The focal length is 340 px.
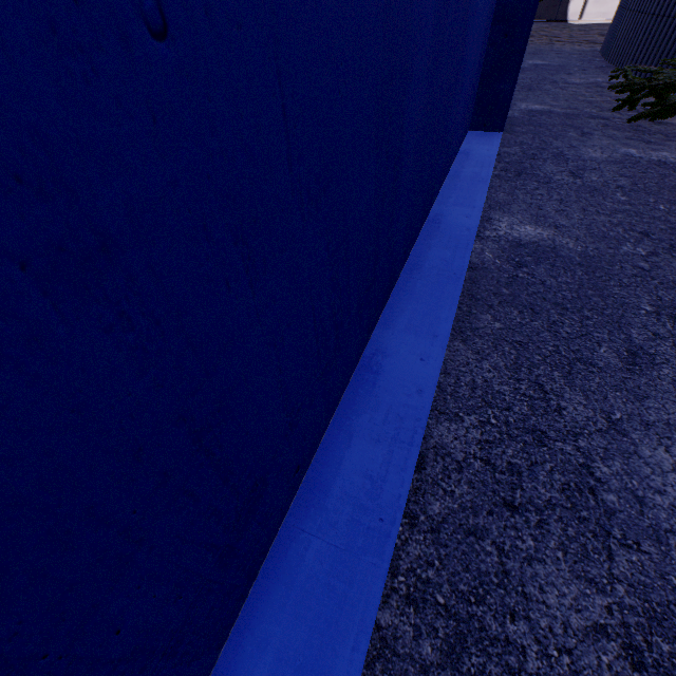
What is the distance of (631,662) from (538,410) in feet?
3.46

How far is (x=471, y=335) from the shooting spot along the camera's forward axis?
2.38m

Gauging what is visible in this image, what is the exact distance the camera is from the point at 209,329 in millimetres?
728

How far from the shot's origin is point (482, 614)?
4.41ft

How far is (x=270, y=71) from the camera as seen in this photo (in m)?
0.70

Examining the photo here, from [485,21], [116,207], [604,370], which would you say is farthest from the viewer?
[485,21]

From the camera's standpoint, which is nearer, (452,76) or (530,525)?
(530,525)

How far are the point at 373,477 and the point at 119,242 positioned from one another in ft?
5.04

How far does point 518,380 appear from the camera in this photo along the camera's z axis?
82.6 inches

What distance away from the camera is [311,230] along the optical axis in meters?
1.06

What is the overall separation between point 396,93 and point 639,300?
2409mm

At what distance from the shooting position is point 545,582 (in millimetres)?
1404

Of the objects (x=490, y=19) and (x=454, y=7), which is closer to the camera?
(x=454, y=7)

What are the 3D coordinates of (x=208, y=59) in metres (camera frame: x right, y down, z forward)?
(-0.21, -0.46, 0.55)

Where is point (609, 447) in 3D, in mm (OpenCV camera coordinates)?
(1437, 578, 1786)

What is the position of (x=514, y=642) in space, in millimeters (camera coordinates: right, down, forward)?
(671, 1156, 1282)

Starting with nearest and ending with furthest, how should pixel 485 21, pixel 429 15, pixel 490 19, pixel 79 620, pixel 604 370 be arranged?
pixel 79 620 < pixel 429 15 < pixel 604 370 < pixel 485 21 < pixel 490 19

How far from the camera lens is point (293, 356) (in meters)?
1.18

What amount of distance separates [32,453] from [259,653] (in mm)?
1301

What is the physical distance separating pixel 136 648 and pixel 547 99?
9.04m

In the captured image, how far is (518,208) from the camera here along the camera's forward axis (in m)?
3.61

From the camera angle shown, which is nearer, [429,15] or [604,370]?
[429,15]

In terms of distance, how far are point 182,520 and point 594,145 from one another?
6472 millimetres
